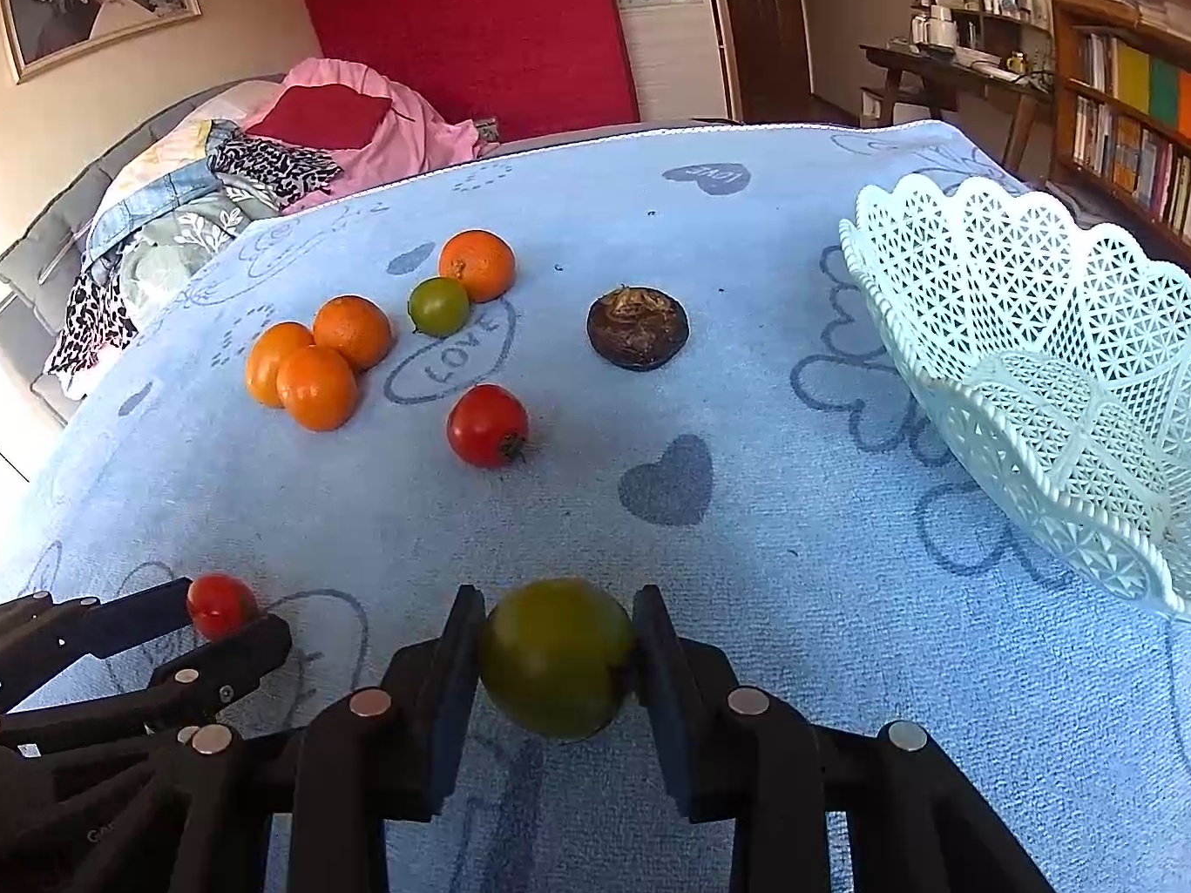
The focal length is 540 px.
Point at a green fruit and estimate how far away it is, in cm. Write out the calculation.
Location: (558, 642)
Endpoints: (481, 639), (622, 670)
Size in the image = sqrt((622 - 481)^2 + (670 - 639)^2) = 144 px
Actual size ≈ 2.9 cm
Depth = focal length * actual size / size in the image = 540 * 2.9 / 144 = 10.9 cm
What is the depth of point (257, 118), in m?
1.358
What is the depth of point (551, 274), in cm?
27.3
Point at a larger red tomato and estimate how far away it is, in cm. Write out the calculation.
Location: (484, 426)
Endpoints: (475, 465), (500, 388)
Size in the image = sqrt((500 - 475)^2 + (465 - 388)^2) = 81 px
Actual size ≈ 2.8 cm
Depth = focal length * actual size / size in the image = 540 * 2.8 / 81 = 18.7 cm
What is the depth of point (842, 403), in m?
0.172
